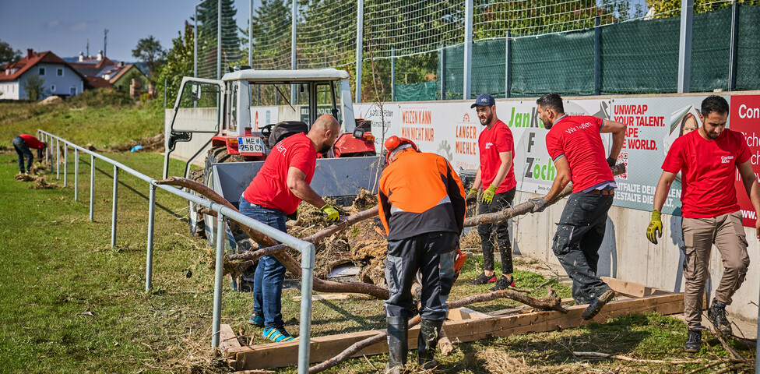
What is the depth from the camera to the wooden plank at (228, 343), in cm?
468.0
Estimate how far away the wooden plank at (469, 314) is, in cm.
571.1
